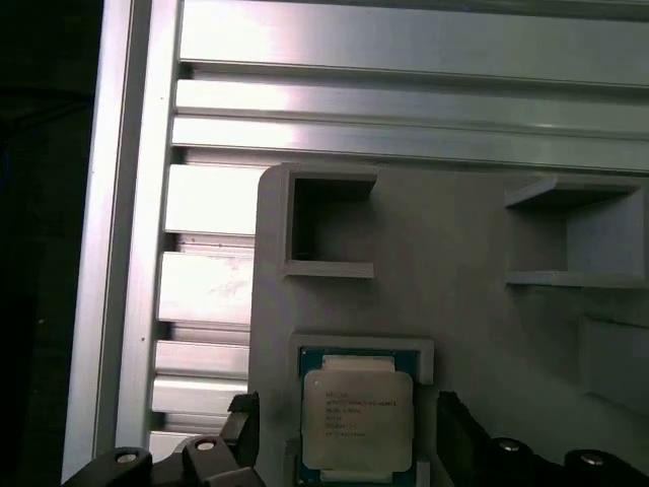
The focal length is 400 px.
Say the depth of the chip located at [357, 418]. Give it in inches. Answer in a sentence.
From where the picture was taken, the chip located at [357, 418] is about 6.1 in away.

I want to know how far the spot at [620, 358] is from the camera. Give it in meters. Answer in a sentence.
The spot at [620, 358] lies at roughly 0.150 m from the camera.

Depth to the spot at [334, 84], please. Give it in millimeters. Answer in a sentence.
Along the camera's viewing axis, the spot at [334, 84] is 187 mm out.

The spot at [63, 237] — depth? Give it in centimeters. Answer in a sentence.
The range from the camera to the spot at [63, 237] is 102.3 cm.

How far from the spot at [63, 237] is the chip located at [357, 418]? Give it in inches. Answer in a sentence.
The 3D distance between the chip located at [357, 418] and the spot at [63, 237] comes to 43.5 in.

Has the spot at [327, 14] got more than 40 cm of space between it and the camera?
no

